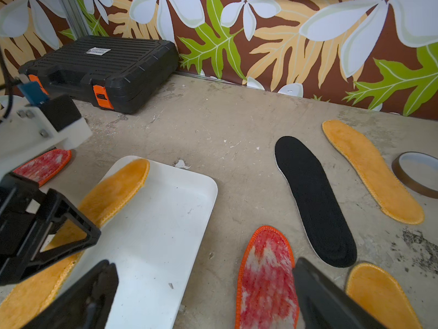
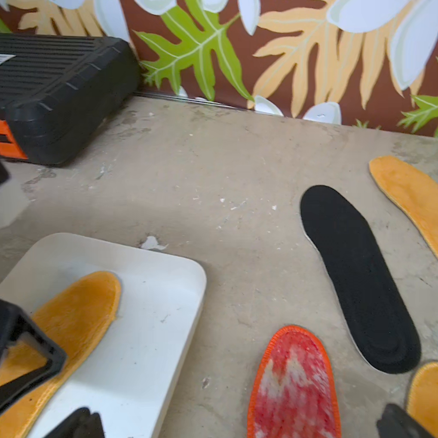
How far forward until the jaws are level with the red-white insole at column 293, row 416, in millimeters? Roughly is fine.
95

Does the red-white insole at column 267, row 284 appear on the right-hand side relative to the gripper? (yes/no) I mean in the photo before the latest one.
yes

